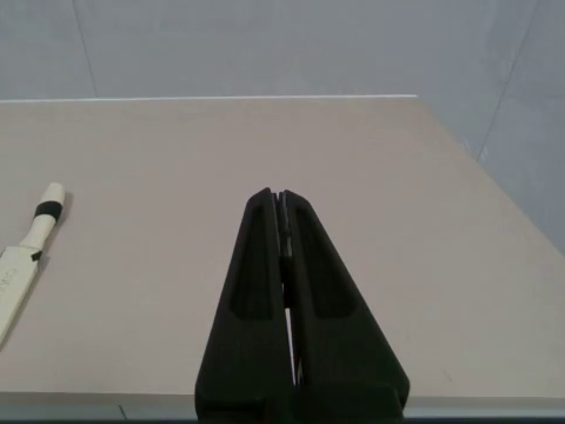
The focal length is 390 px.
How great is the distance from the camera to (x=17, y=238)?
360 millimetres

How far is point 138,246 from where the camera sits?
0.36 m

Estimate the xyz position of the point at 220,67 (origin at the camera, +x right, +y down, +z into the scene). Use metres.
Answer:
(-0.113, -0.261, 0.690)

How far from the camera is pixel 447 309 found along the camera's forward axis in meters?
0.32

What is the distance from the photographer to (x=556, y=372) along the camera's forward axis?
0.968ft

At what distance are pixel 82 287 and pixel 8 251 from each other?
8.2cm

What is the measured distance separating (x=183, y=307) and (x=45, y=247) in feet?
0.52

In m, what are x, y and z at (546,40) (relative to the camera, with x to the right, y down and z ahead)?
(0.463, -0.302, 0.714)

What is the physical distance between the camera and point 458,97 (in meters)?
0.78

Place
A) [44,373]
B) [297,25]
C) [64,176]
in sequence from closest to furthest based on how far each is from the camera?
[44,373] < [64,176] < [297,25]

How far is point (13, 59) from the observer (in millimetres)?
657

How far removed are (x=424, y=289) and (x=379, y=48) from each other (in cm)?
50.6

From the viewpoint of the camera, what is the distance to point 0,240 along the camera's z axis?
14.03 inches

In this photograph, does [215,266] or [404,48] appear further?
[404,48]

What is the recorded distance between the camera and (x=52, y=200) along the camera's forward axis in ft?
1.28

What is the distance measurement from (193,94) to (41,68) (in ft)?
0.93

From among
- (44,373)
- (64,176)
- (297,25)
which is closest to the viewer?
(44,373)

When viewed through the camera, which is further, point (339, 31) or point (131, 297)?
point (339, 31)

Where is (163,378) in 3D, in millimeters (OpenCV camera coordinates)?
(-88, 122, 275)

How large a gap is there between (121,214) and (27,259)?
9.5 cm

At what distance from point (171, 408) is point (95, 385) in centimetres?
5.7

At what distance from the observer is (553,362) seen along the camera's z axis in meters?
0.30

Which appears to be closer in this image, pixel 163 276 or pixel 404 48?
pixel 163 276
